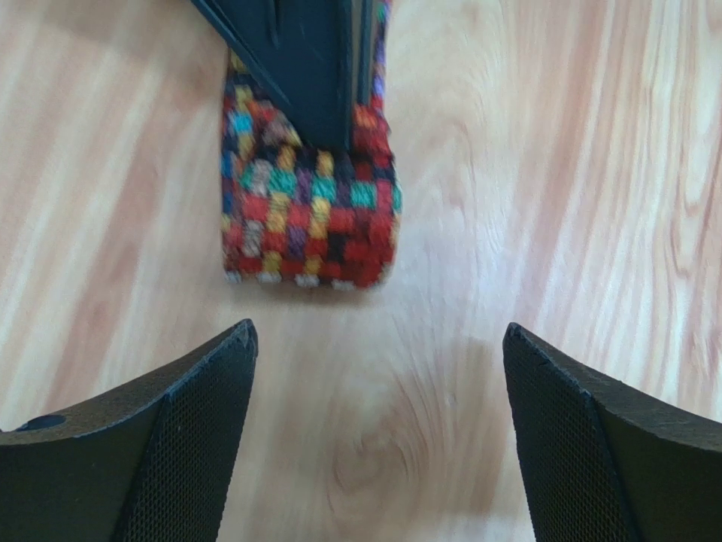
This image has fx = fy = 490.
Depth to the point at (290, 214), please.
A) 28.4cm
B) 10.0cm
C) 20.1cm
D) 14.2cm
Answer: D) 14.2cm
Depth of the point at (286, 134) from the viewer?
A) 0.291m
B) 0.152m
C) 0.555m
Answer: B) 0.152m
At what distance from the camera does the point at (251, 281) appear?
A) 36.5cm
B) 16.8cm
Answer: B) 16.8cm
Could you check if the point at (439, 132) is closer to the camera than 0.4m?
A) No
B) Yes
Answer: B) Yes
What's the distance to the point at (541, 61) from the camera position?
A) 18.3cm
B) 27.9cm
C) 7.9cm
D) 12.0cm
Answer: A) 18.3cm
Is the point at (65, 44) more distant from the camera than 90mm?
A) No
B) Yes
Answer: B) Yes
